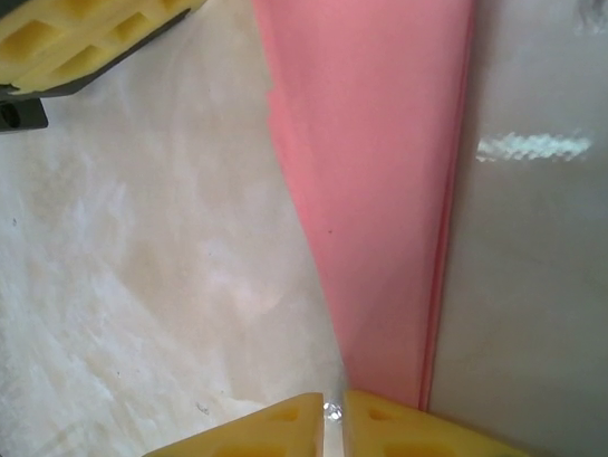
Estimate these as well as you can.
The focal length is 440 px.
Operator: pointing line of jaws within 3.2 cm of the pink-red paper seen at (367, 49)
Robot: No
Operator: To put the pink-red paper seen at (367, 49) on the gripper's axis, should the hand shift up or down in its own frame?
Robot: You'd move up.
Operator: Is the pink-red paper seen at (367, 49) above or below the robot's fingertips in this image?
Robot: The pink-red paper seen at (367, 49) appears above the robot's fingertips in the image.
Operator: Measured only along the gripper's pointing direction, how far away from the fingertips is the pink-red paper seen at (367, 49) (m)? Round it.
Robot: That'd be 0.01 m.
